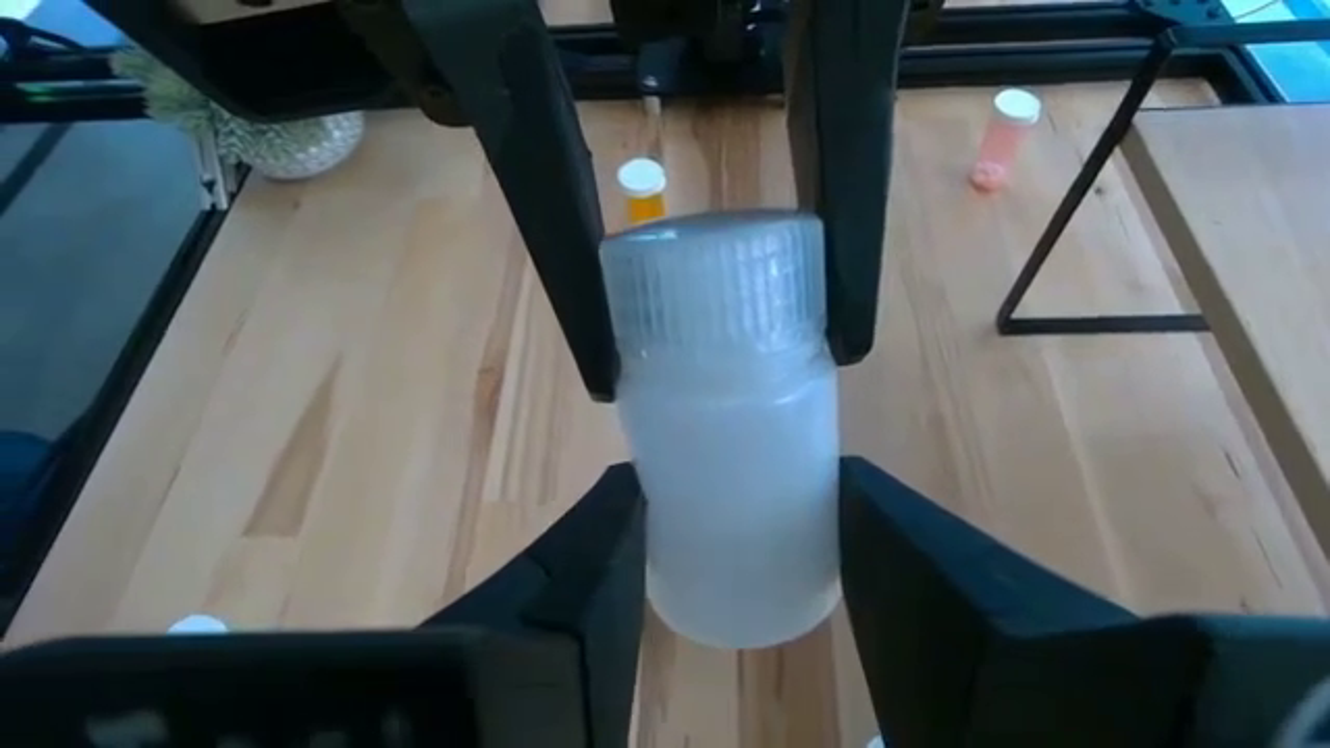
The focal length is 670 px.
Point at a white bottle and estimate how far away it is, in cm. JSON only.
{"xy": [713, 277], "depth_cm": 8.4}
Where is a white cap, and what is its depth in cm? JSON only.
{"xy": [639, 173], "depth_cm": 38.8}
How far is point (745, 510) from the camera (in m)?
0.093
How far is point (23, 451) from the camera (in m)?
0.373
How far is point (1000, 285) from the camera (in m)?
0.404
